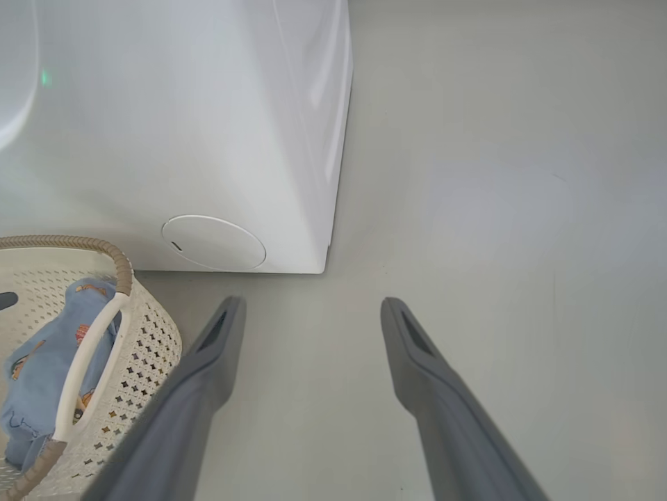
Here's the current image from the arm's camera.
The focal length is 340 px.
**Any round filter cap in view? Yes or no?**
Yes

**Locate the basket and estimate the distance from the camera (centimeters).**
(149,327), 30.1 cm

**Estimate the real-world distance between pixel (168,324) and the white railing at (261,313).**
Not in frame

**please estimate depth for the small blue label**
Not visible

